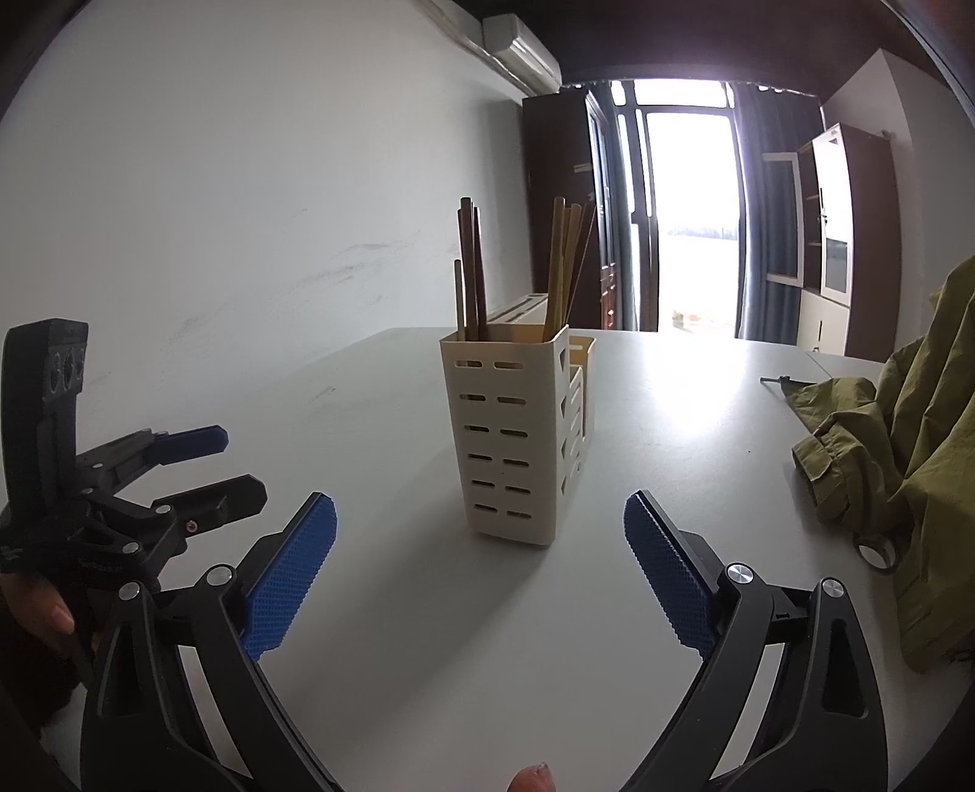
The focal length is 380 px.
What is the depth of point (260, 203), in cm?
72.4
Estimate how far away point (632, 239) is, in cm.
283.9
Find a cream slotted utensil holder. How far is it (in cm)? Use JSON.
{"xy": [519, 394], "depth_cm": 23.4}
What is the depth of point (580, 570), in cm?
25.6
